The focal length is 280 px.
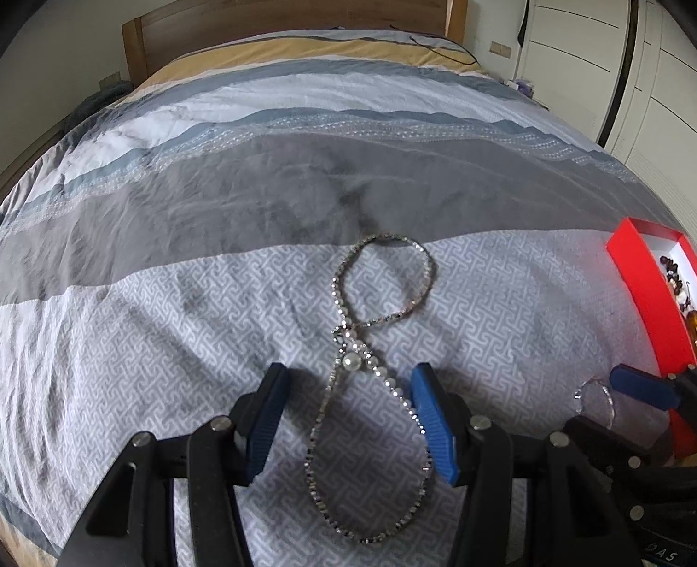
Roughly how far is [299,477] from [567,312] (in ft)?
0.549

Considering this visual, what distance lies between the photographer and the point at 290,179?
0.196 metres

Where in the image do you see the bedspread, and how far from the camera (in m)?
(179, 334), 0.119 m

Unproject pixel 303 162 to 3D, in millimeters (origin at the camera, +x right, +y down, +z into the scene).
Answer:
(-36, -97, 212)

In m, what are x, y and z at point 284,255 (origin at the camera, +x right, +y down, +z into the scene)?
(-0.035, -0.015, 0.151)

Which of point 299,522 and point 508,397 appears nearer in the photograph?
point 299,522

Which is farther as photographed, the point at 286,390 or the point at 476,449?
the point at 286,390

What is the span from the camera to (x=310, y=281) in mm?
141

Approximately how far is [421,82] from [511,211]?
0.514 meters

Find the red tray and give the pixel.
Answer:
(649,302)

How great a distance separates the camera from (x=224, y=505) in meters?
0.043

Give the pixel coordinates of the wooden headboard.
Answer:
(289, 17)

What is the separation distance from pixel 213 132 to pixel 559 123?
0.780m

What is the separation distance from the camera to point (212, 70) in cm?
71.5

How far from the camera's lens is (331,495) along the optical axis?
0.081 meters

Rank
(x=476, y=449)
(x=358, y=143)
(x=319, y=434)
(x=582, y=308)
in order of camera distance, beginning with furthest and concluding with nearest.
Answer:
(x=358, y=143), (x=582, y=308), (x=319, y=434), (x=476, y=449)

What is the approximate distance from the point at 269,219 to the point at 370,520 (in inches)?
6.52

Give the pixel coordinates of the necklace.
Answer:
(353, 361)

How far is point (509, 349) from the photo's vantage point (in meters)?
0.121

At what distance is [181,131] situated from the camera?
0.300 meters

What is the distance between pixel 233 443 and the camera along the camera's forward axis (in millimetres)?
68
